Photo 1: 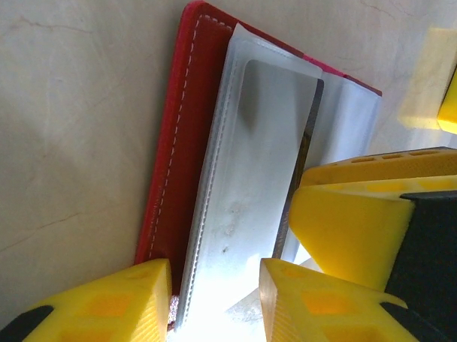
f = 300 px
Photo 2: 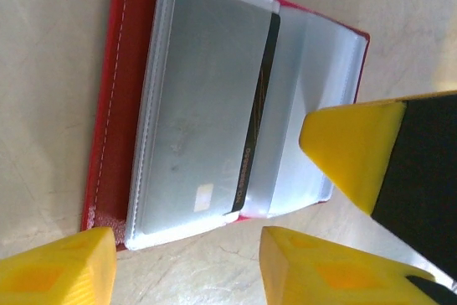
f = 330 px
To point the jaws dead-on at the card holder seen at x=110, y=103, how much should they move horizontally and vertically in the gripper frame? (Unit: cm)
left by 2.4 centimeters and up by 3.2 centimeters
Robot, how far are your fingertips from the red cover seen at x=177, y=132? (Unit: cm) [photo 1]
approx. 4.7 centimeters
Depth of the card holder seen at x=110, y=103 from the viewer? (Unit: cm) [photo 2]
approx. 10.2 centimeters
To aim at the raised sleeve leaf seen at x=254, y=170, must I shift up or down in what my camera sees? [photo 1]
up
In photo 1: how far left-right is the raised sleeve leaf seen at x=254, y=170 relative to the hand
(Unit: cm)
right by 1.3 centimeters
